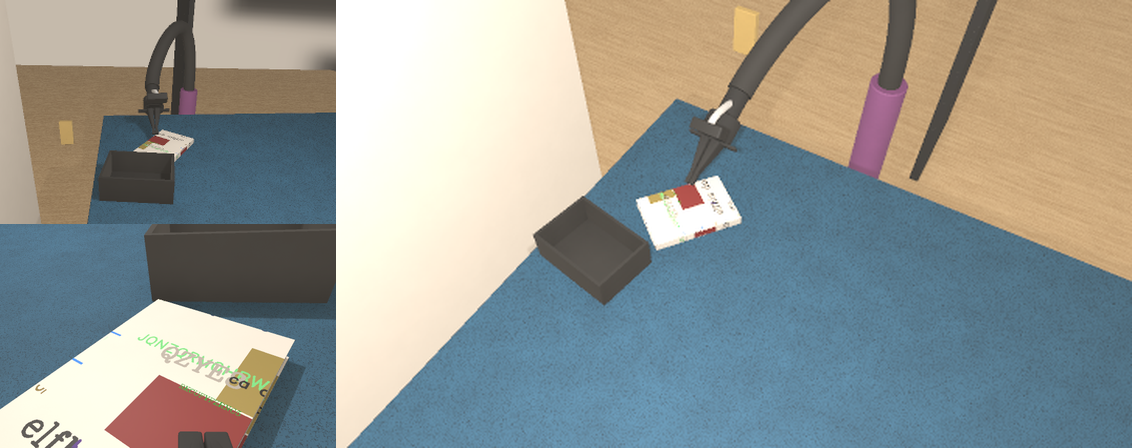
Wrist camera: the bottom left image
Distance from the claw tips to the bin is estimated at 176 mm.
